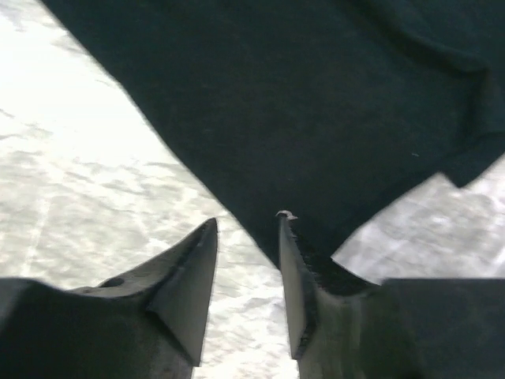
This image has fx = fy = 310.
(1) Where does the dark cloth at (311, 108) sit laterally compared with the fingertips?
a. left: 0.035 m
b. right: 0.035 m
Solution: b. right: 0.035 m
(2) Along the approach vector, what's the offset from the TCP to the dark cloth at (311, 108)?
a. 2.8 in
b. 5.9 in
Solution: a. 2.8 in
